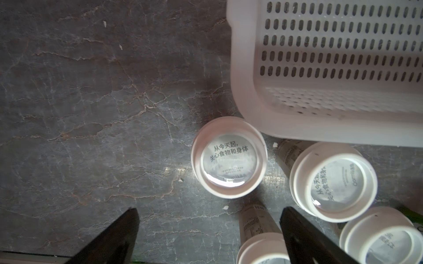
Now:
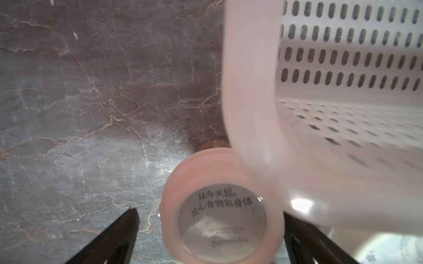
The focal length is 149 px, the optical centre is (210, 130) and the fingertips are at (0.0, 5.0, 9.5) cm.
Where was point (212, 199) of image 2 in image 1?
[223, 150]
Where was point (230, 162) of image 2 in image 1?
[234, 123]
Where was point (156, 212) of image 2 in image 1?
[178, 178]
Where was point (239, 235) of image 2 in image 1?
[240, 172]
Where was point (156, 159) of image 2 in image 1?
[177, 136]
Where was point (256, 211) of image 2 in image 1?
[250, 155]
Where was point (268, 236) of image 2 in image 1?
[258, 169]
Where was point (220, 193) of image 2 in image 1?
[228, 145]
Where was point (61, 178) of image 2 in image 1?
[106, 153]
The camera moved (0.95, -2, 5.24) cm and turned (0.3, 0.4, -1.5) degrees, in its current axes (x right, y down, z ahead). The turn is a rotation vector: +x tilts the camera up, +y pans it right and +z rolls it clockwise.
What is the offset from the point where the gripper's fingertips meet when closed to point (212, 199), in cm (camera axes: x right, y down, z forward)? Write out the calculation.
In image 1: (223, 150)
Lens distortion: small
Without the rotation = (223, 150) rotated by (-0.3, -0.4, 1.5) degrees = (221, 151)
Parallax in y = 151 − 199 = -48 px
Pixels from centre = 151 − 130 = 21 px
Depth = (focal length × move down − pixels from centre × move ahead) ÷ parallax = (149 × (-2) − 21 × 5.24) ÷ (-48) = (-298 − 110.04) ÷ (-48) = -408.04 ÷ (-48) = 8.5 cm
Right of the camera ≈ 0.1 cm
Down from the camera ≈ 3.7 cm
Offset = (right, down, depth) − fingertips = (0.1, 3.7, 8.5) − (0.0, 5.0, 9.5) = (0.1, -1.3, -1.0) cm
Between the fingers? maybe
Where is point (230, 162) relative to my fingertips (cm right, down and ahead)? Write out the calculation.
In image 1: (234, 123)
Lens distortion: small
Without the rotation = (234, 123) rotated by (-0.3, -0.4, 1.5) degrees = (233, 124)
Parallax in y = 124 − 162 = -38 px
Pixels from centre = 124 − 130 = -6 px
Depth = (focal length × move down − pixels from centre × move ahead) ÷ parallax = (149 × (-2) − (-6) × 5.24) ÷ (-38) = (-298 − (-31.44)) ÷ (-38) = -266.56 ÷ (-38) = 7.0 cm
Right of the camera = (x − centre x) × depth ÷ focal length = (230 − 210) × 7.0 ÷ 149 = 0.9 cm
Down from the camera = (y − centre y) × depth ÷ focal length = (162 − 130) × 7.0 ÷ 149 = 1.5 cm
Offset = (right, down, depth) − fingertips = (0.9, 1.5, 7.0) − (0.0, 5.0, 9.5) = (0.9, -3.5, -2.5) cm
Between the fingers? no
